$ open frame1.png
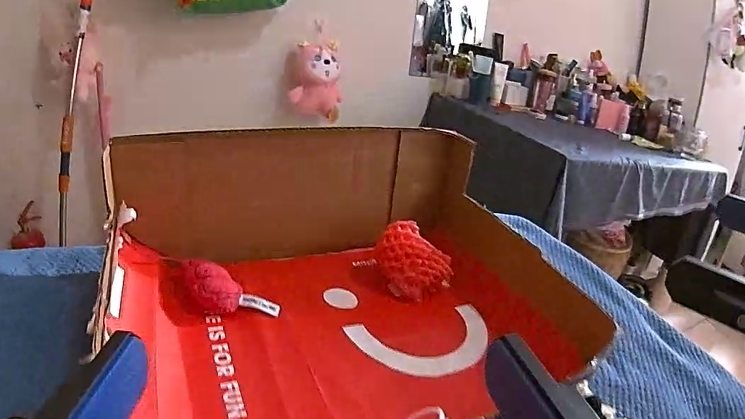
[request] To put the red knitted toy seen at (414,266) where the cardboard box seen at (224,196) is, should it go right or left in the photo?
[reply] left
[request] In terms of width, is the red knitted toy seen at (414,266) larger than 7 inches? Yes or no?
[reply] no
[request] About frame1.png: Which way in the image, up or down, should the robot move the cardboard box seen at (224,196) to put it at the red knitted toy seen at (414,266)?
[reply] down
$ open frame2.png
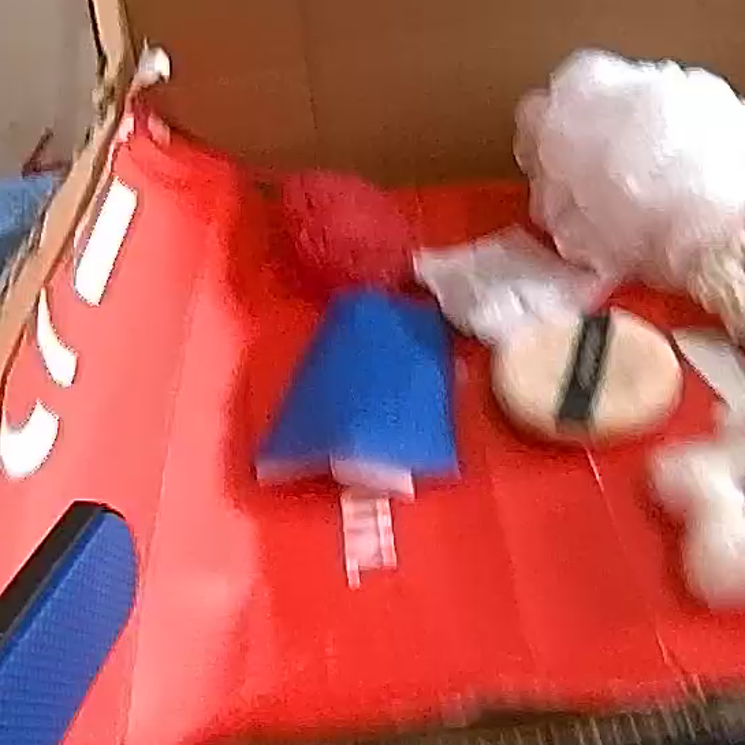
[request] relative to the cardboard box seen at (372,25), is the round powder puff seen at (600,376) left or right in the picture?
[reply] right
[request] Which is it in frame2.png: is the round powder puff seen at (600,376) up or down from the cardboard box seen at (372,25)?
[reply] down
